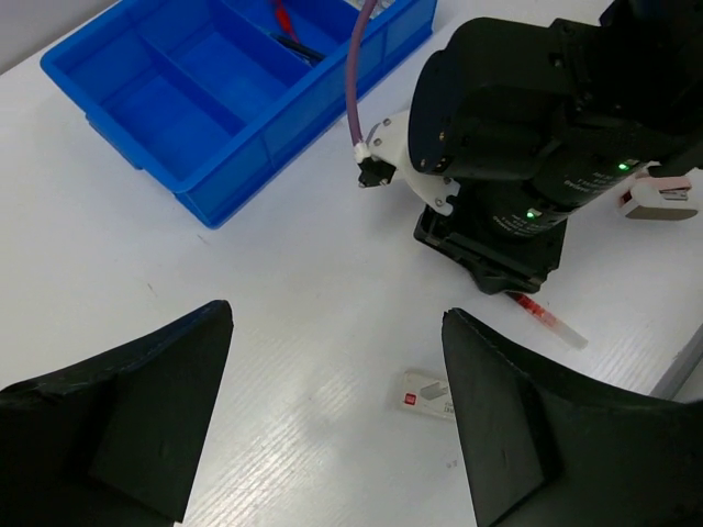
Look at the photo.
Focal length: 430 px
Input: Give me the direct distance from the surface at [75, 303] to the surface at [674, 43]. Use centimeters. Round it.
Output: Close to 45 cm.
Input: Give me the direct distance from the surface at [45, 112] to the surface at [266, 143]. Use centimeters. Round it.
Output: Close to 27 cm.
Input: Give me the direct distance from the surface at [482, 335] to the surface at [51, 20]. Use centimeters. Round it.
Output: Close to 60 cm.
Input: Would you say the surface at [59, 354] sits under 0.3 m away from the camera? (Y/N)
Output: N
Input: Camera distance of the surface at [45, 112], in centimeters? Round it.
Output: Close to 46 cm.
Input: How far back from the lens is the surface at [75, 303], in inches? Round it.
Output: The camera is 15 in from the surface at [75, 303].
